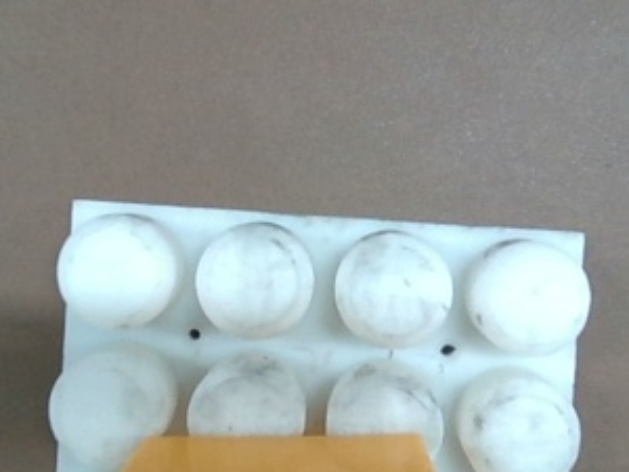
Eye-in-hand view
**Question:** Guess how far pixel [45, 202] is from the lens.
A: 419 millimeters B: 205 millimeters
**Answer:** B: 205 millimeters

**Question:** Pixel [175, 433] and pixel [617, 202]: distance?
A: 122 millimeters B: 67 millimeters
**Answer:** A: 122 millimeters

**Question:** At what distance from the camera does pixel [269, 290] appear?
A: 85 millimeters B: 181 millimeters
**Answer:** B: 181 millimeters

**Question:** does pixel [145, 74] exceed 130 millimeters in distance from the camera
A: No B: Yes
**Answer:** B: Yes

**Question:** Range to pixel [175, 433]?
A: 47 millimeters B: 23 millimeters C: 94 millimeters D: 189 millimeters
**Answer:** D: 189 millimeters

